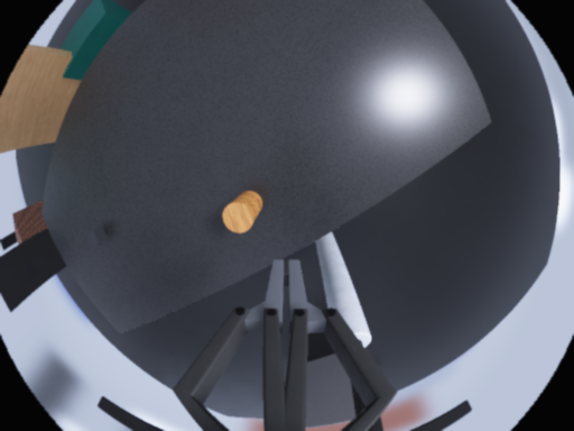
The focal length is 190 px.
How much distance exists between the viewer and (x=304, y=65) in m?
0.213

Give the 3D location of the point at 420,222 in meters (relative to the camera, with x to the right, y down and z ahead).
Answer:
(0.880, 0.048, 1.055)

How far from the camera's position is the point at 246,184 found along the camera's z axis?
27.4cm

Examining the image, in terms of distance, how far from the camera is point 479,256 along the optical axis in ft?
3.700

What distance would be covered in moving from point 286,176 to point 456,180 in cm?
135.7

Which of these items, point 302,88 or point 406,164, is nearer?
point 302,88

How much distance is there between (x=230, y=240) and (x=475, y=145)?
1.642m

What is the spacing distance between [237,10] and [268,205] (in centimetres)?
33.8

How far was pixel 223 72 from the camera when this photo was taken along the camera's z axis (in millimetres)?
218

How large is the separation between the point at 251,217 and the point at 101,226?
0.420m

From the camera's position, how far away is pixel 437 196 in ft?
3.253

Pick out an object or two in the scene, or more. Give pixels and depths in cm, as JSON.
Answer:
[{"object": "cylinder", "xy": [242, 211], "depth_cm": 21.9}]

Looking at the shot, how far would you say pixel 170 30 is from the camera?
0.183 meters

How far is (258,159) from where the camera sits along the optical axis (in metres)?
0.261

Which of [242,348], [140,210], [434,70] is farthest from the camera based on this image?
[242,348]

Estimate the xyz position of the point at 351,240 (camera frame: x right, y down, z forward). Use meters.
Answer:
(0.389, 0.152, 1.114)

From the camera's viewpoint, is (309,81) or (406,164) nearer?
(309,81)

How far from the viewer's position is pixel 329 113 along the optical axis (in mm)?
236
